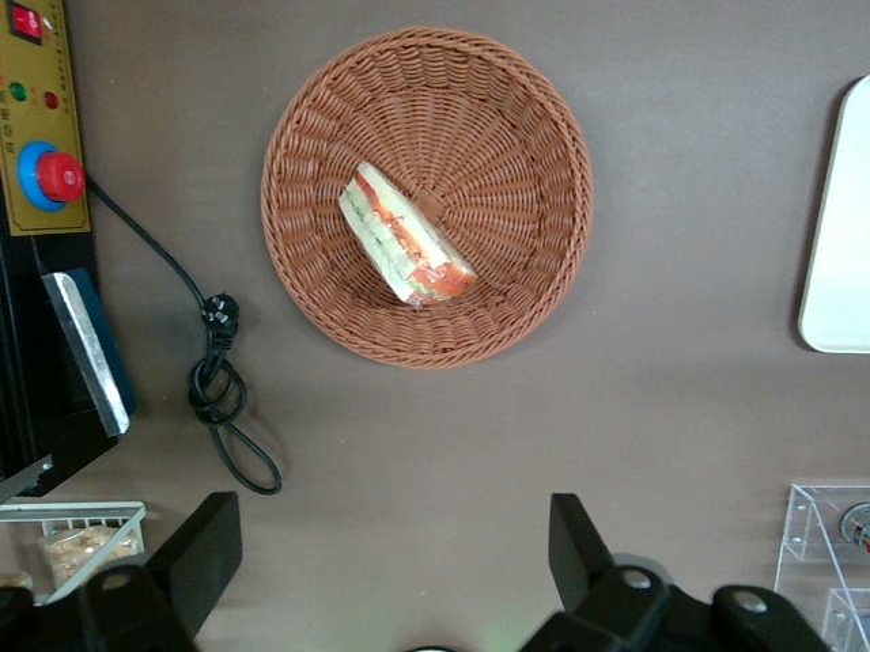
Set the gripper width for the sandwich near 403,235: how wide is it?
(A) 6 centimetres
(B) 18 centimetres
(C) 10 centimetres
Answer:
(A)
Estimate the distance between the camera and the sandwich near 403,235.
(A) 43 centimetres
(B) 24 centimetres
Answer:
(A)
